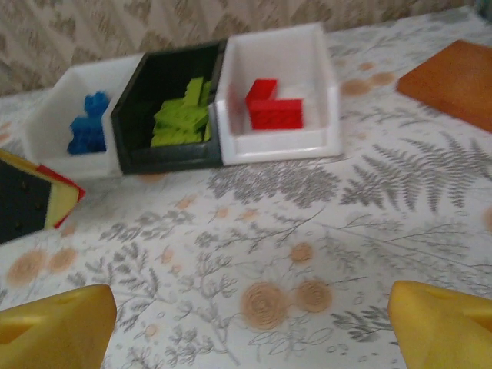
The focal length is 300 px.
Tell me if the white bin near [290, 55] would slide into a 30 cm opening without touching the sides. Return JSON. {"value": true}
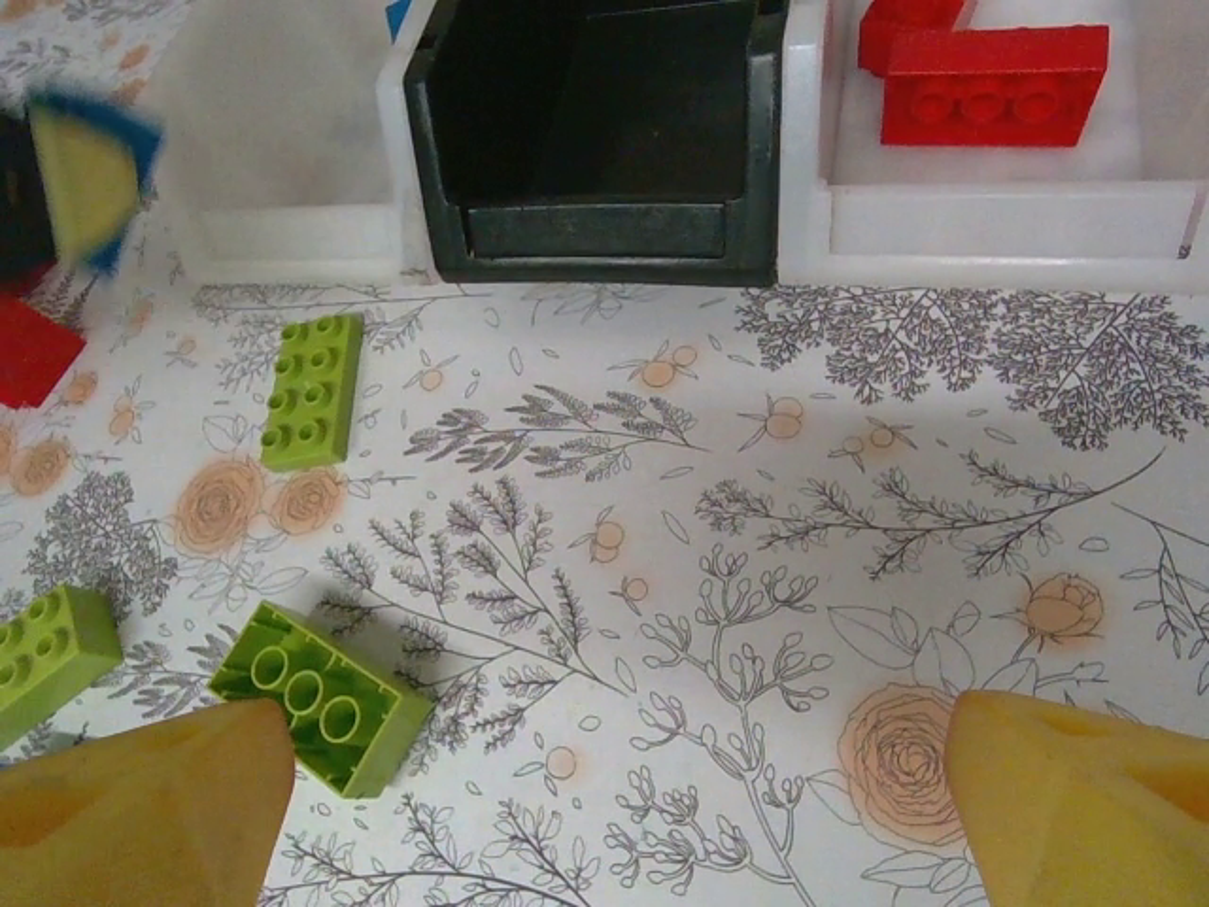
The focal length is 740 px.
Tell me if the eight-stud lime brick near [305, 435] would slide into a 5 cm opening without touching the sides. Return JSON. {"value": true}
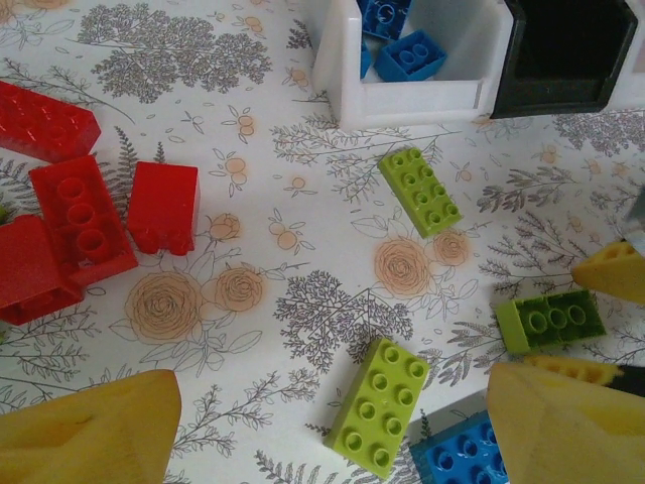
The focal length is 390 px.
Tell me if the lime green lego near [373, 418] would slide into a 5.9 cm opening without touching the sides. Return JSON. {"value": true}
